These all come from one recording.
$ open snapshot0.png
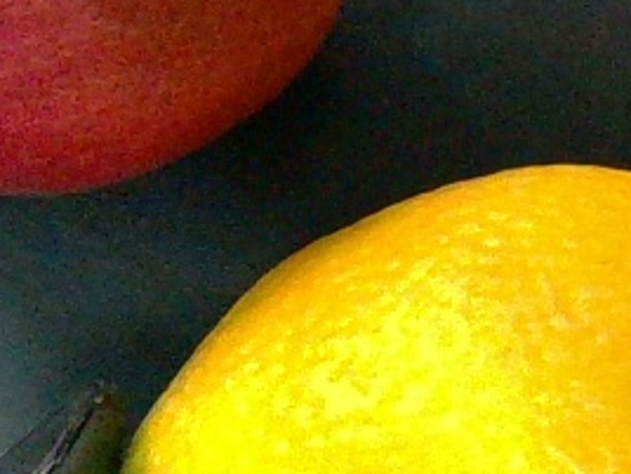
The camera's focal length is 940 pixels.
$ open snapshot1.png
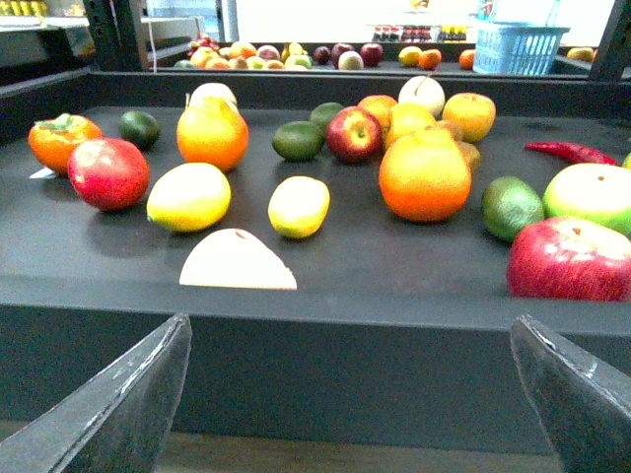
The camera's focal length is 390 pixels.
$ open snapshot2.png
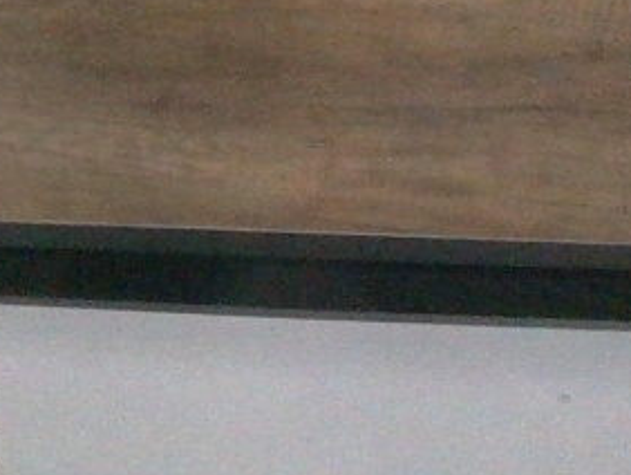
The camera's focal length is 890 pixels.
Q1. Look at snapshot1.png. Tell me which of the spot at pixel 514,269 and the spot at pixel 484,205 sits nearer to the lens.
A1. spot at pixel 514,269

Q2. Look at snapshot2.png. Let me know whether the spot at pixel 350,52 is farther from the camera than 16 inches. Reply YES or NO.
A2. YES

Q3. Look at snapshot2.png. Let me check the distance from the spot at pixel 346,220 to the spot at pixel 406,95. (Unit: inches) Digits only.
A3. 5.6

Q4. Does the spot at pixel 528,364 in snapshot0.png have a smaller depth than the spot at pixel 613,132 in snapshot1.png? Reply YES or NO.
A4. YES

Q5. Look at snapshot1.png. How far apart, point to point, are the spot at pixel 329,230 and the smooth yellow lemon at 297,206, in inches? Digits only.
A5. 2.0

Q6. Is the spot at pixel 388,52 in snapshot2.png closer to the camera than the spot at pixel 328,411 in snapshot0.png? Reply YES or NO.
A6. NO

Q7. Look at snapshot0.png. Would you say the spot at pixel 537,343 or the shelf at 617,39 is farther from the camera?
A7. shelf at 617,39

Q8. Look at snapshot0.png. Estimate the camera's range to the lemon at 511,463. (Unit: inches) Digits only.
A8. 3.1

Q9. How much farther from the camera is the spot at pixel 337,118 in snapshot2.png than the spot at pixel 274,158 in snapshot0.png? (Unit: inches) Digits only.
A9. 26.4

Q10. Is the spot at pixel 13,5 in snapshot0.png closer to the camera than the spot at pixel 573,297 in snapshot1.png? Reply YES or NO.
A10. YES

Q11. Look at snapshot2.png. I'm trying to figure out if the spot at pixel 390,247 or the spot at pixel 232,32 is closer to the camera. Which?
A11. spot at pixel 232,32

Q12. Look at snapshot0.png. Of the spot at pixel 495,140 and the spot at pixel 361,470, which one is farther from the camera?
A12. spot at pixel 495,140

